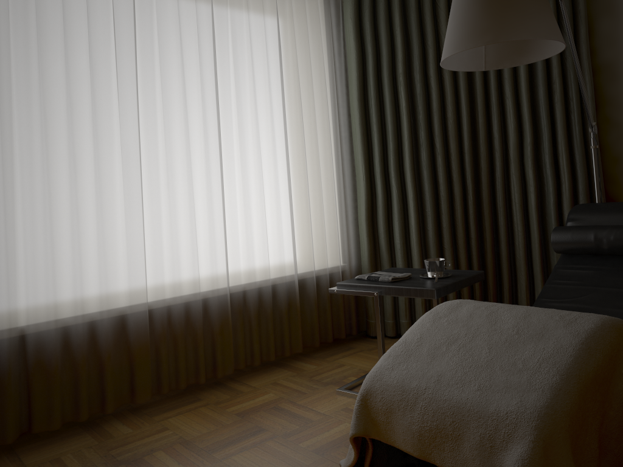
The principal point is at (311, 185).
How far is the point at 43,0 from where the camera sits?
92.4 inches

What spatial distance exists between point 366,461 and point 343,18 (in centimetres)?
270

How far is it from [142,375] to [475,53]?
206 cm

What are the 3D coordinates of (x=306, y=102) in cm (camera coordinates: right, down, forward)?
(-3, -51, 331)

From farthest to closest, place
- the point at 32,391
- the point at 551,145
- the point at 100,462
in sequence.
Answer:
1. the point at 551,145
2. the point at 32,391
3. the point at 100,462

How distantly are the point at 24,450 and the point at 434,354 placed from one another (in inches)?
66.8

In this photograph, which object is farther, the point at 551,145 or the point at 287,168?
the point at 551,145

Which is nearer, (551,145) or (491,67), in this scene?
(491,67)

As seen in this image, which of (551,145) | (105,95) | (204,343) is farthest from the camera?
(551,145)

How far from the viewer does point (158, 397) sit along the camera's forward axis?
264cm

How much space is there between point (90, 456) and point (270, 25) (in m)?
2.35

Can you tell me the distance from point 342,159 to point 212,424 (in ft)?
5.78

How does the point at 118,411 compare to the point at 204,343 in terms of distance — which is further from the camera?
the point at 204,343

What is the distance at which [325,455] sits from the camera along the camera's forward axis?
193cm

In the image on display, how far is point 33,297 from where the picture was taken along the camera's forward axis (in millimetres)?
2230

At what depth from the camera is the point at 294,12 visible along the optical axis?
3311 mm

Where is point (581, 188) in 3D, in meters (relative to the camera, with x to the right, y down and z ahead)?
(1.67, 0.02, 3.31)

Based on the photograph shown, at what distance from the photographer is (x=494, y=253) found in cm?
343

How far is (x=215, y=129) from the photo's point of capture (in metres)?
2.85

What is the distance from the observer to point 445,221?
133 inches

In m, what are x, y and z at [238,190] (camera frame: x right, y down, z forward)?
(-0.40, 0.03, 2.95)

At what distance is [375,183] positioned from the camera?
3439 mm

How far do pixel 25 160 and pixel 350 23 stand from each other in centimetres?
209
